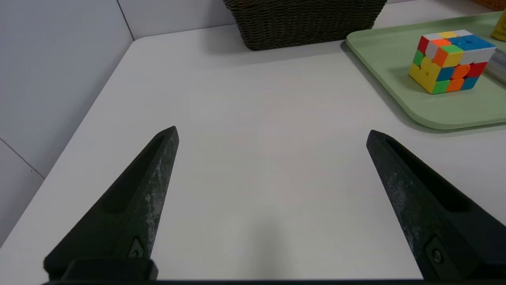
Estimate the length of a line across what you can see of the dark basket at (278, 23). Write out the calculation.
Actual span ≈ 24.0 cm
Edge pixels: (237, 25), (372, 25)
Apparent span = 372 − 237 = 135 px
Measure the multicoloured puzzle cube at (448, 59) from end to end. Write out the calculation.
Actual span ≈ 8.7 cm
Edge pixels: (431, 93), (465, 30)
Apparent span = √((465 − 431)² + (93 − 30)²) = 72 px
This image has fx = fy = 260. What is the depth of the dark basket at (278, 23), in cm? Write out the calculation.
Depth = focal length × actual span / apparent span = 260 × 24.0 / 135 = 46.2 cm
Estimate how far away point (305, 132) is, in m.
0.30
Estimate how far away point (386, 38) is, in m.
0.45
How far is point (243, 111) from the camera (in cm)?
34.1
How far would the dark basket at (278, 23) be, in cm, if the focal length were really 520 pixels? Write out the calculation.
Depth = focal length × actual span / apparent span = 520 × 24.0 / 135 = 92.4 cm
